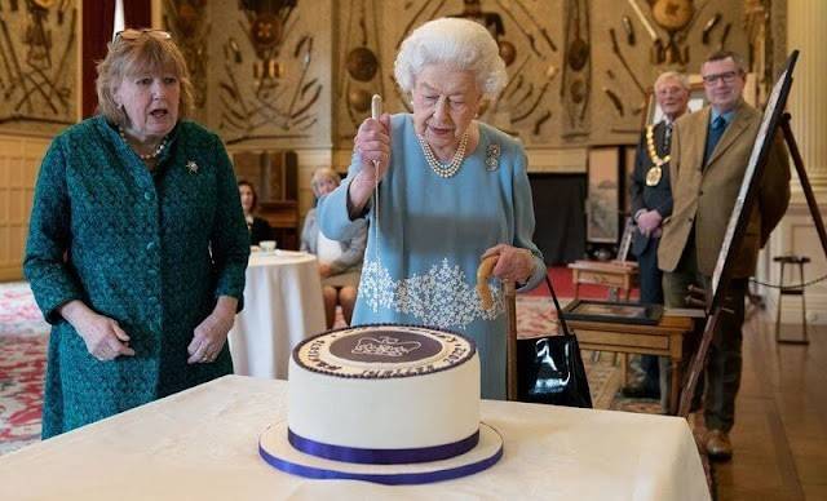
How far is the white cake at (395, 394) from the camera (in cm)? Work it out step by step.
Endpoints: (286, 395), (480, 395)
Real span ≈ 25.0 cm
Apparent span = 480 - 286 = 194 px
Focal length ≈ 820 px
Depth = focal length × real span / apparent span = 820 × 25.0 / 194 = 105.7 cm
